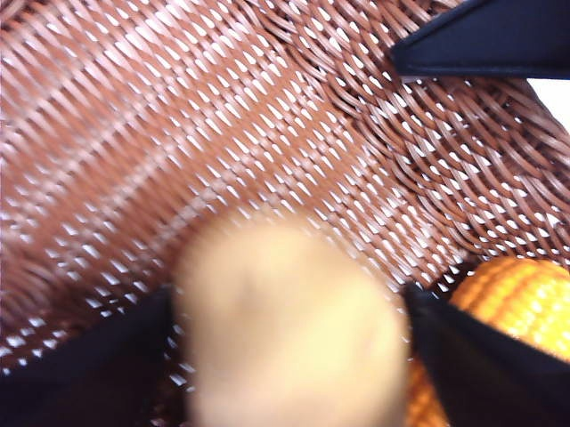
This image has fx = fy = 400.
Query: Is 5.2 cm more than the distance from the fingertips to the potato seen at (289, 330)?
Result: yes
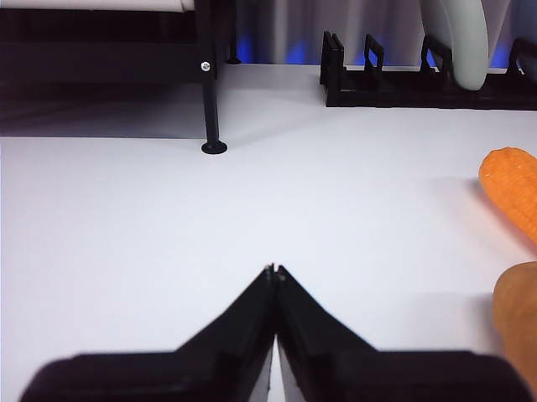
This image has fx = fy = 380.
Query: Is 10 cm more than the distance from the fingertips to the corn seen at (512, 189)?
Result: no
